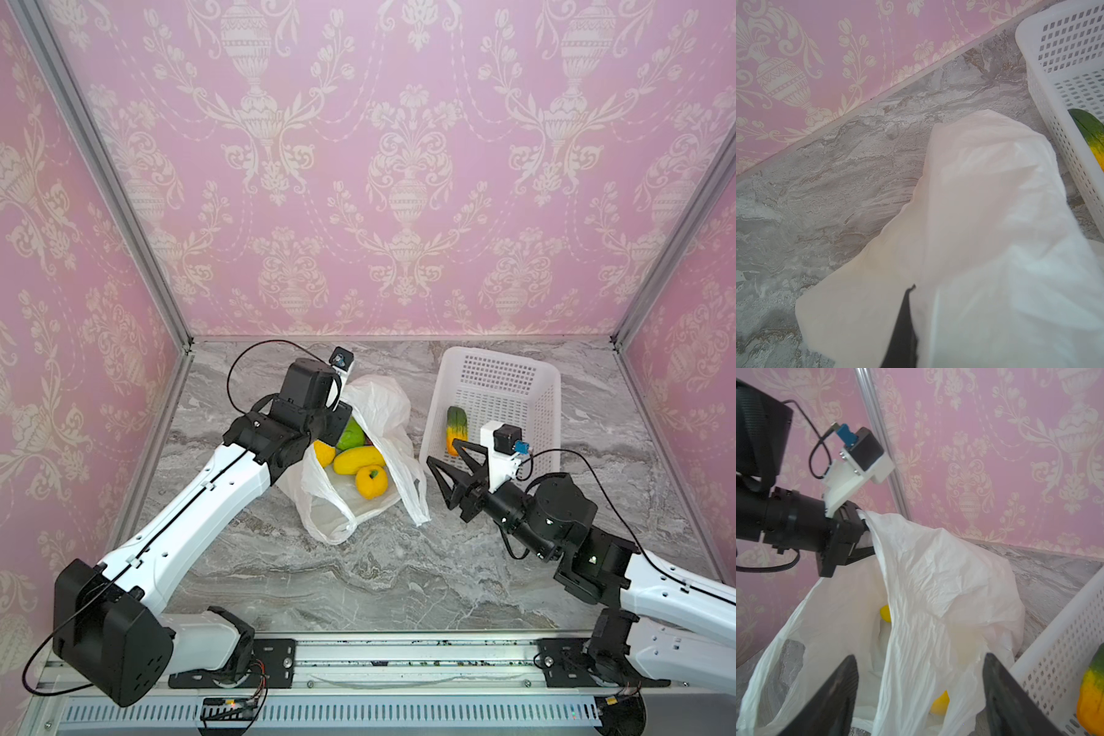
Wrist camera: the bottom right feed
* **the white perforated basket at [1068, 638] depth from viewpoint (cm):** 27.8
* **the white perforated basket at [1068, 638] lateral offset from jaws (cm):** 20.5 right
